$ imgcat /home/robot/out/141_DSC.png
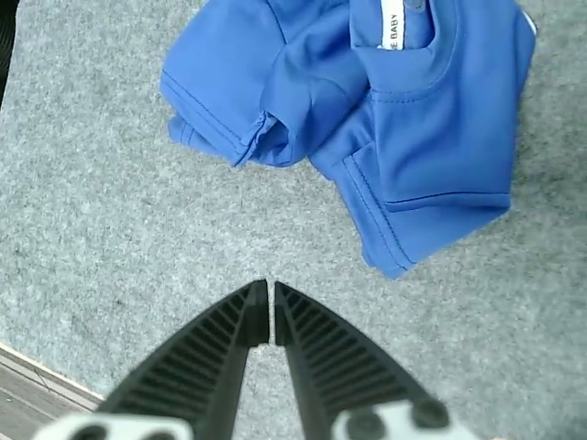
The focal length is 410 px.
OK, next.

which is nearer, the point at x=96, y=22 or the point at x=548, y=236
the point at x=548, y=236
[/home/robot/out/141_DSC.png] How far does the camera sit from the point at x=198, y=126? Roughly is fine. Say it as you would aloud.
twenty-eight centimetres
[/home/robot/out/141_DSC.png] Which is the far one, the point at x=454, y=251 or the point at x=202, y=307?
the point at x=202, y=307
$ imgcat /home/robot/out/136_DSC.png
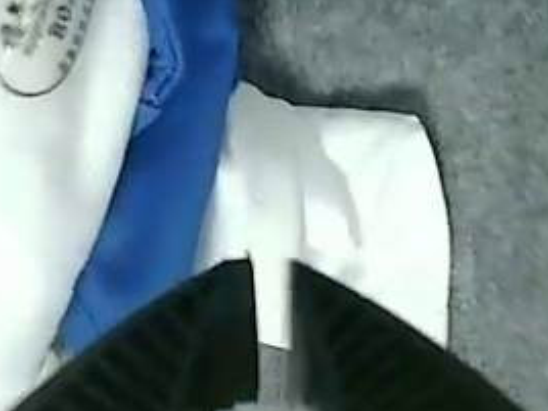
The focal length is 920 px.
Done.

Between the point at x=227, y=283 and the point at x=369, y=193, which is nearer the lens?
the point at x=227, y=283
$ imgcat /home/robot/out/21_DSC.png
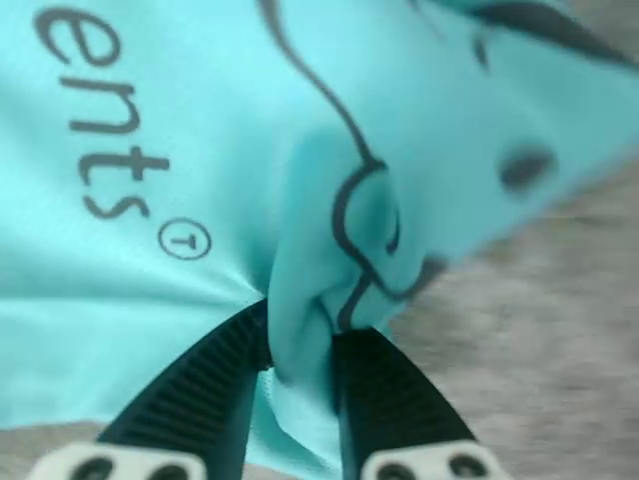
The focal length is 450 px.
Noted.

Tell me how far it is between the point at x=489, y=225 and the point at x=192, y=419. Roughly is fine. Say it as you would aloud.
eight centimetres
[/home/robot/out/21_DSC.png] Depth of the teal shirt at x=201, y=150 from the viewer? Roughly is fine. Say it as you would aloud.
eleven centimetres
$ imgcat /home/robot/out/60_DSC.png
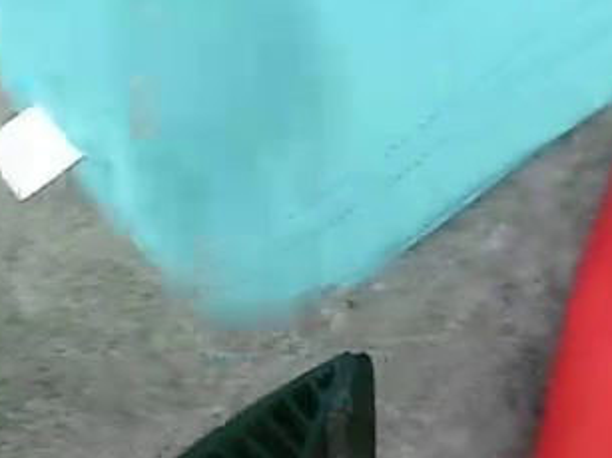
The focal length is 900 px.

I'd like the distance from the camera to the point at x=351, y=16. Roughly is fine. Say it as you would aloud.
nineteen centimetres
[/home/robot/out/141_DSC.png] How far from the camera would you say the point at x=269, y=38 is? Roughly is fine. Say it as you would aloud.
twenty-five centimetres
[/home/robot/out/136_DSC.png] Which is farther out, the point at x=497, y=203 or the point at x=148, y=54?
the point at x=497, y=203
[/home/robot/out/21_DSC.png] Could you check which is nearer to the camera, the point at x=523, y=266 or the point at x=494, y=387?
the point at x=523, y=266
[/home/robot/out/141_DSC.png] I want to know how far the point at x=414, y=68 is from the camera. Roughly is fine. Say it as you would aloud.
twenty centimetres
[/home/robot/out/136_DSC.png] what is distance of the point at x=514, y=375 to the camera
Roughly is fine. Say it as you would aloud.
twenty-four centimetres
